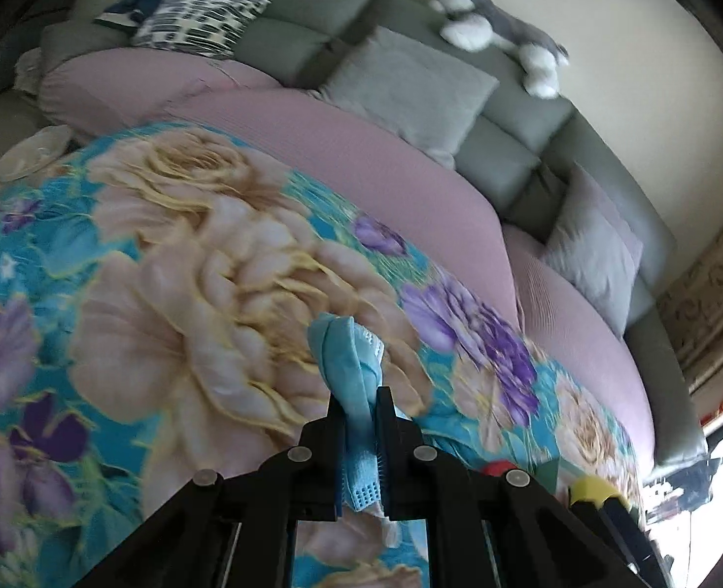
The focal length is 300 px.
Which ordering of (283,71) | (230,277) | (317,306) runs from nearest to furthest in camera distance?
(230,277) → (317,306) → (283,71)

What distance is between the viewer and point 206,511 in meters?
0.05

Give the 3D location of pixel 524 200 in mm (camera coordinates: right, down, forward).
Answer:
(509, -303, 821)

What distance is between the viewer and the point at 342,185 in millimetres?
387

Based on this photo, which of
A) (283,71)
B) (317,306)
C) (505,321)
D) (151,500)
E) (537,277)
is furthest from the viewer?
(283,71)

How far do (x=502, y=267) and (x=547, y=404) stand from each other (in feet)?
0.90

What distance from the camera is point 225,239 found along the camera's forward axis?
0.22 m

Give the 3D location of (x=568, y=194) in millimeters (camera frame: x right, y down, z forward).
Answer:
(609, -308, 712)

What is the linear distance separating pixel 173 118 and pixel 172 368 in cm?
43.9

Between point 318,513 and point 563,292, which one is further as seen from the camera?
point 563,292

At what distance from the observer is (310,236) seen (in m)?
0.28

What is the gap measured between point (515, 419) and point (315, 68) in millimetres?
1042

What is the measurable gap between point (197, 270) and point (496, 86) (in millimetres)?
970

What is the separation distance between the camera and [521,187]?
813 millimetres

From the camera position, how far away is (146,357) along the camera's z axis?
0.14m

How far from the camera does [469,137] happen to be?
0.75 m

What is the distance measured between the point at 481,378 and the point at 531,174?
0.83 meters

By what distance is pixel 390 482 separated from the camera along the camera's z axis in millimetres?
65

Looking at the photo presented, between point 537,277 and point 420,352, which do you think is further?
point 537,277

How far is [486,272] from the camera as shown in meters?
0.45

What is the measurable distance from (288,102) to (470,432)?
2.127ft

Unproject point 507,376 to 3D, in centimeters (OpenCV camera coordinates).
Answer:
(15.9, 8.6, 29.1)

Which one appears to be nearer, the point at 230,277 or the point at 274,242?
the point at 230,277
